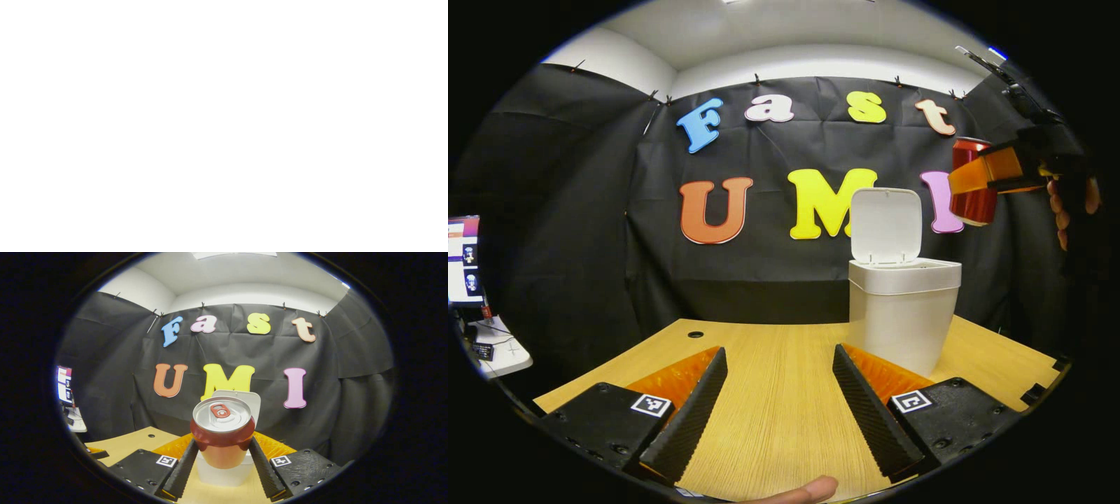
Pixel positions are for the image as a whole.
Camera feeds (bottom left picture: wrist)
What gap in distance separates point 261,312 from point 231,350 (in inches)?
19.74

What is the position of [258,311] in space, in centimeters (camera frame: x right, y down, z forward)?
(30.0, -66.2, 79.5)

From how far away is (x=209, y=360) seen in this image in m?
0.788

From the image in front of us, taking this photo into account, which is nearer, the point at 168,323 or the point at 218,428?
the point at 218,428

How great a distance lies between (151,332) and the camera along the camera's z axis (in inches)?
35.06

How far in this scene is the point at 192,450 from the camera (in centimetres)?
9.3

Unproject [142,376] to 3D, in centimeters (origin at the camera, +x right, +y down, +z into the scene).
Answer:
(-71.7, -2.9, 82.0)

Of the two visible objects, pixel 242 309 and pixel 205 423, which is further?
pixel 242 309

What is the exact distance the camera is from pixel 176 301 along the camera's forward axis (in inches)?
38.01

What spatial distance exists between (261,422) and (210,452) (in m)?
0.651

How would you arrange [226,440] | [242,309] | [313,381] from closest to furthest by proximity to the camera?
[226,440] < [313,381] < [242,309]

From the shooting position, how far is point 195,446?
4.15 inches

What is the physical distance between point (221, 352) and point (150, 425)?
947mm

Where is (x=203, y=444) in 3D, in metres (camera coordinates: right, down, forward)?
(-0.022, 0.077, 0.095)

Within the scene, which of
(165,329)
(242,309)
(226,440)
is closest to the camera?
(226,440)

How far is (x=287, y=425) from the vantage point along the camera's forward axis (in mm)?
603

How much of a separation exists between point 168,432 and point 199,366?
26.47 inches

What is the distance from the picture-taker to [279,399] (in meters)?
0.640

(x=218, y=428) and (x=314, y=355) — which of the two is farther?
(x=314, y=355)

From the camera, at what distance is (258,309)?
79.6 centimetres

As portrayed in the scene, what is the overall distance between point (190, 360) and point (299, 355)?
793mm

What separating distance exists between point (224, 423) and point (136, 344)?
1.153 metres

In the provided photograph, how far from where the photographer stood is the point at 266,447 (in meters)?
0.087
